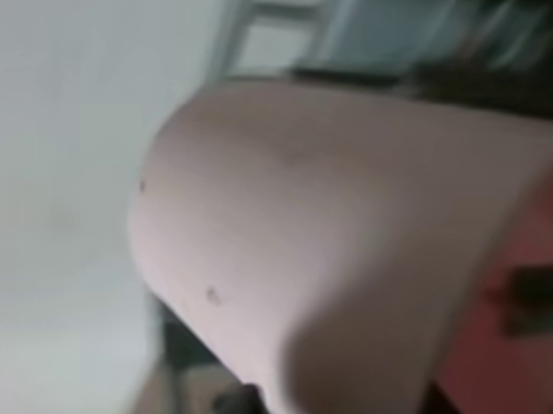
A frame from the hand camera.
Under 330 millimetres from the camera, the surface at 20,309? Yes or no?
No
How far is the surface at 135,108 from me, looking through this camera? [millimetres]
I'd say 444 millimetres.
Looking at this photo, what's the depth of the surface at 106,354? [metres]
0.882 metres, roughly.
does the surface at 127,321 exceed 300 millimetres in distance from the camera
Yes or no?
Yes
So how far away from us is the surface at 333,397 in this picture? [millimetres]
It's 90 millimetres away.
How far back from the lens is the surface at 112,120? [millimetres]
Close to 450 millimetres.
